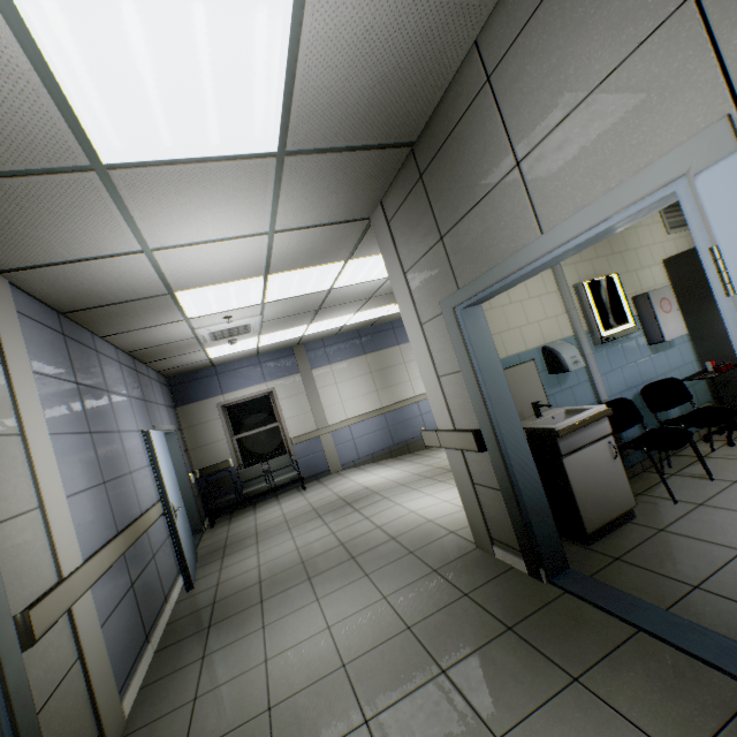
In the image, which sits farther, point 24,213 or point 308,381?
point 308,381

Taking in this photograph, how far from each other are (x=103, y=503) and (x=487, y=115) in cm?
418

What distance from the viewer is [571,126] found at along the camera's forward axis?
5.33 feet

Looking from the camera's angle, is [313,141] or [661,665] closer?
[661,665]

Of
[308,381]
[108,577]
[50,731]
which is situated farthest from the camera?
[308,381]

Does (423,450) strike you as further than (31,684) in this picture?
Yes

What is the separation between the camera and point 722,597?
207 centimetres

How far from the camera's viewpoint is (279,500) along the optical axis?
7.95m

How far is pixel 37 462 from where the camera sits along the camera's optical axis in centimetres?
244

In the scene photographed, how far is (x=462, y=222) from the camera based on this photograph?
8.02 ft

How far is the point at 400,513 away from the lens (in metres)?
4.93

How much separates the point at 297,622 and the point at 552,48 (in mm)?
4120

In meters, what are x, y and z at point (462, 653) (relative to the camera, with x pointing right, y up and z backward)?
(0.57, -1.74, -2.25)

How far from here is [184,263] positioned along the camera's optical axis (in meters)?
3.33

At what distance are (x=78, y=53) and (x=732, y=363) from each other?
5.96 meters

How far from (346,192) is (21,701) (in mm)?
3592

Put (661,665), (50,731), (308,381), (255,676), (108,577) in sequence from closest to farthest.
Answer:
(661,665), (50,731), (255,676), (108,577), (308,381)

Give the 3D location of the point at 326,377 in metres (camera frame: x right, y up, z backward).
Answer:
(-1.07, -0.22, -9.36)

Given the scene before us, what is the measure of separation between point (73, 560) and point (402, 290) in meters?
3.21

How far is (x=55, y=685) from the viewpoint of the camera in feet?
6.74

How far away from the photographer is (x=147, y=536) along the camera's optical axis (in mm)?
4160

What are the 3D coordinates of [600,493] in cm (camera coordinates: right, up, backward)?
(188, -101, -298)

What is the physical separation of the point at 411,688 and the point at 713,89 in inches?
119
